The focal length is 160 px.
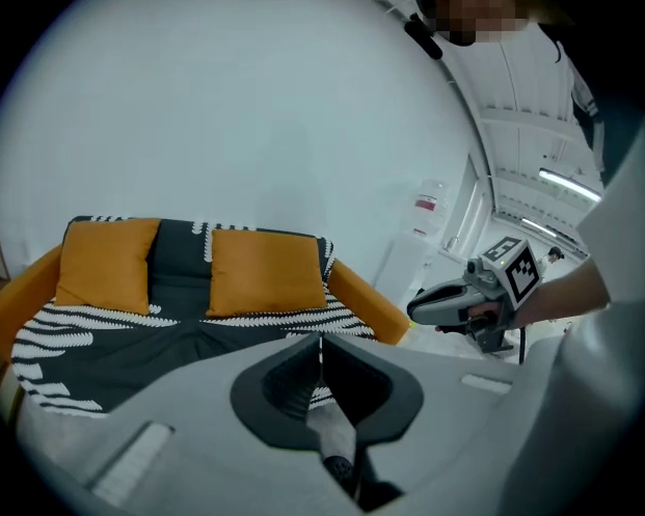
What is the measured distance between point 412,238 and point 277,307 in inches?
44.74

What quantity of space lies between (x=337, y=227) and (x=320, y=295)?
501 millimetres

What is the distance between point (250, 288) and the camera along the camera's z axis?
594 mm

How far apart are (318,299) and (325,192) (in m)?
0.621

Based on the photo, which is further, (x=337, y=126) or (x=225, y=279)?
(x=337, y=126)

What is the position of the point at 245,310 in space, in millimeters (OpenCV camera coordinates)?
(-305, 211, 572)

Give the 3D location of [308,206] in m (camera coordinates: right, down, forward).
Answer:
(-0.079, -0.306, 0.899)

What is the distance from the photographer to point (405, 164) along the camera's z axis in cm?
110.1

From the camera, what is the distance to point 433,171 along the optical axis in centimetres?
131.3

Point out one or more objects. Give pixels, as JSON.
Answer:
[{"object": "blanket", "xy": [126, 343]}]

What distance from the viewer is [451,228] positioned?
2.401m

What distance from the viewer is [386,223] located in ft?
4.209

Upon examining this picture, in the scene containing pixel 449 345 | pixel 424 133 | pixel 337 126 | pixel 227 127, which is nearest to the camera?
pixel 227 127

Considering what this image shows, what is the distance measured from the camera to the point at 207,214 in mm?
656

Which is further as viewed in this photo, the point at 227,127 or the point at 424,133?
the point at 424,133

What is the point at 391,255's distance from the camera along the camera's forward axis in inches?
54.03

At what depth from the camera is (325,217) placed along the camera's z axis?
982 millimetres

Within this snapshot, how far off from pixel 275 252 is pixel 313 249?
0.724 feet
